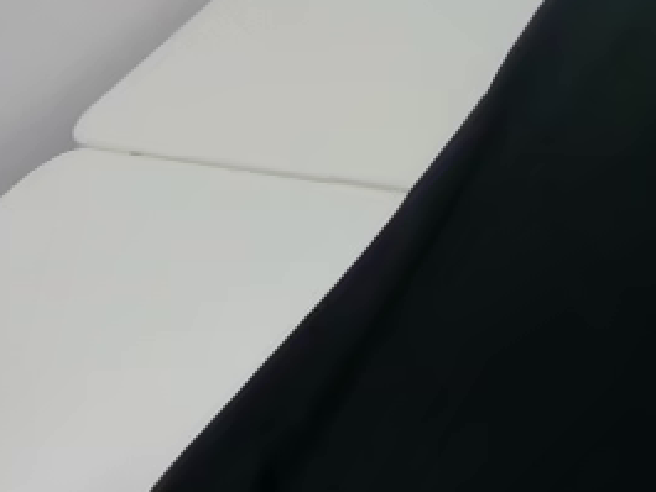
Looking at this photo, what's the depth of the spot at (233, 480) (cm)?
49.4 centimeters

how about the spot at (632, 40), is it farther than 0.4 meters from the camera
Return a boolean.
true

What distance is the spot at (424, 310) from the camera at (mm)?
521 millimeters

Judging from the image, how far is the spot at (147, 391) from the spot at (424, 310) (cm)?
11.8 centimeters

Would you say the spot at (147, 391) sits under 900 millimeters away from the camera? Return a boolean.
true

